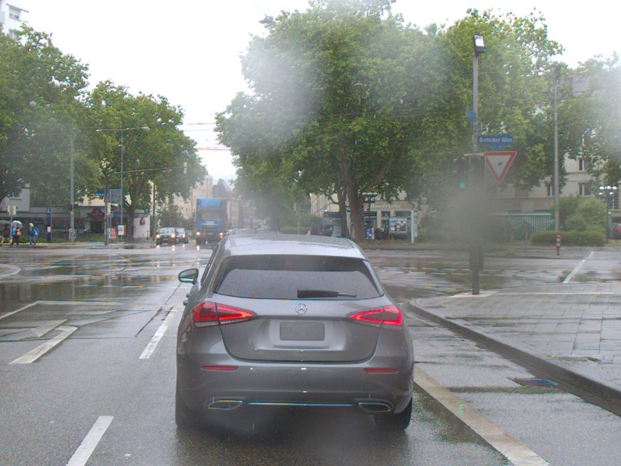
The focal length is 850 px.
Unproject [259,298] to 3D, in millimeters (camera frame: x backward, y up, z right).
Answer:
(-5837, -423, -353)

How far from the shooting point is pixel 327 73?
60.5 metres

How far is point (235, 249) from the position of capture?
5915mm

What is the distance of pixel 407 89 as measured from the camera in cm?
6262

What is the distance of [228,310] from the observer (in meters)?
5.81

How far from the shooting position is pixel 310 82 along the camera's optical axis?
6018 cm

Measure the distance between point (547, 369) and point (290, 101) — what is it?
176ft

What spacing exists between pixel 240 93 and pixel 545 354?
59610 mm

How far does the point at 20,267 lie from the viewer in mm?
31460

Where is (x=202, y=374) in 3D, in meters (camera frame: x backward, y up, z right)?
(-5.72, -0.91, -0.73)

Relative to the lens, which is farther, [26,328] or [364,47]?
[364,47]

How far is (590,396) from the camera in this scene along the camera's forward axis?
850cm

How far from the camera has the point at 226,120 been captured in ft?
211

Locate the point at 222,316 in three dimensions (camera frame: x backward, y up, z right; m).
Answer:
(-5.80, -0.54, -0.60)

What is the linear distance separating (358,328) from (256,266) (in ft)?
2.63

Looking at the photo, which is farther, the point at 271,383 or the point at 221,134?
the point at 221,134

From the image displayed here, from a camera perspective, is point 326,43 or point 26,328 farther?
point 326,43

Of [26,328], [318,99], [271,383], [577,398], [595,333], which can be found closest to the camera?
[271,383]

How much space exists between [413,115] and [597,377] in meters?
53.8

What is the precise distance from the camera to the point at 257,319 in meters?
5.82

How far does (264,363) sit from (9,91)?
7615 centimetres

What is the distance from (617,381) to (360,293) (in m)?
3.78

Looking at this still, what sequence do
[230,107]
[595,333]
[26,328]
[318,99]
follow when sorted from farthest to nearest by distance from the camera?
1. [318,99]
2. [230,107]
3. [26,328]
4. [595,333]
